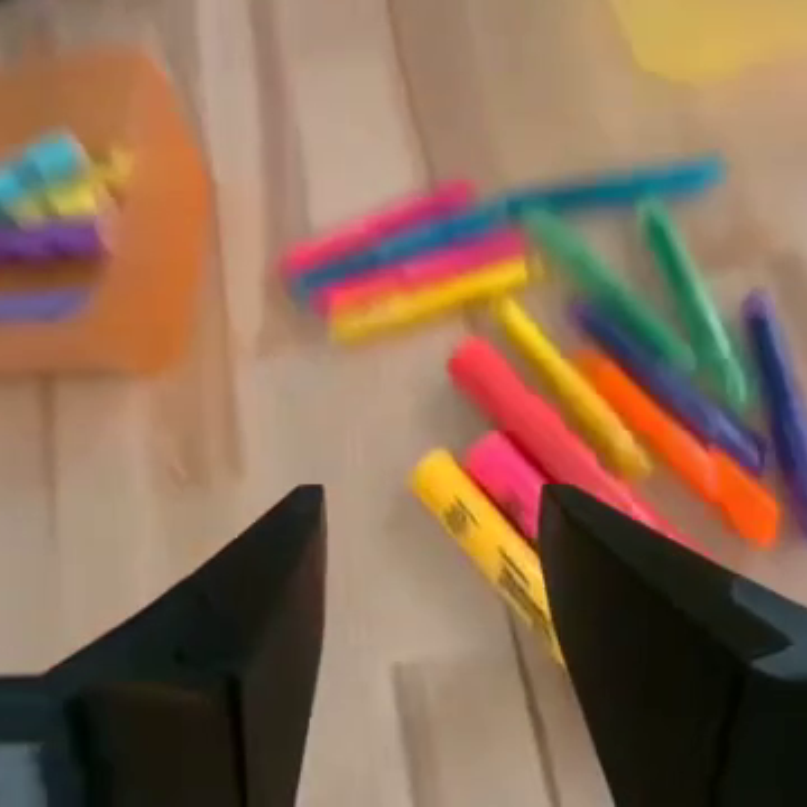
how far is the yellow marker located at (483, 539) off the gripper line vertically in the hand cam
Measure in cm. down by 7.4
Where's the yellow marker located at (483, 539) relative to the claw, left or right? right
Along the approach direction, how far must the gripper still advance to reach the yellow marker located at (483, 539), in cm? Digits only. 11.5
